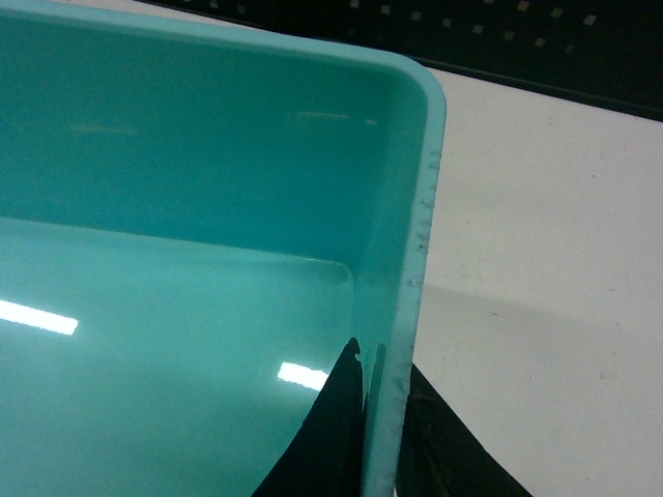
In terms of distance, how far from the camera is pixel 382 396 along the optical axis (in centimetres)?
7.4

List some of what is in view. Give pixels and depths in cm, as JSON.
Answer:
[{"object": "white table", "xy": [548, 259], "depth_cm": 19.2}]

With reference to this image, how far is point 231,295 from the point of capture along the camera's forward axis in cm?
16.6

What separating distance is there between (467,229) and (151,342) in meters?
0.147

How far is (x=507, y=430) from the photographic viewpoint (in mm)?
160

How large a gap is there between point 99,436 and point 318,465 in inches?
4.87

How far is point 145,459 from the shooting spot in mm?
144

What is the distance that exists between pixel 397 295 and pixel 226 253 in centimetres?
11.2

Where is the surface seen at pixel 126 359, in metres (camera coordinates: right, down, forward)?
(-0.081, 0.040, 0.160)

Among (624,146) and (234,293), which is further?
(624,146)

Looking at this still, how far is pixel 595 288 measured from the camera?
0.186 metres

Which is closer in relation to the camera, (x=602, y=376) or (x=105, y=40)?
(x=105, y=40)

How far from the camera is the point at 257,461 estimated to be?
0.152 m

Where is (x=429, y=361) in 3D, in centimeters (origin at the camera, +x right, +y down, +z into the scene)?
(3.7, 4.3, 16.9)

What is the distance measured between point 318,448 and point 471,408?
0.385 feet

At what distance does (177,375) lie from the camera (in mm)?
159

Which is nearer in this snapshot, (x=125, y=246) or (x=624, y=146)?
(x=125, y=246)

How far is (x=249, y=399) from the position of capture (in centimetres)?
15.9
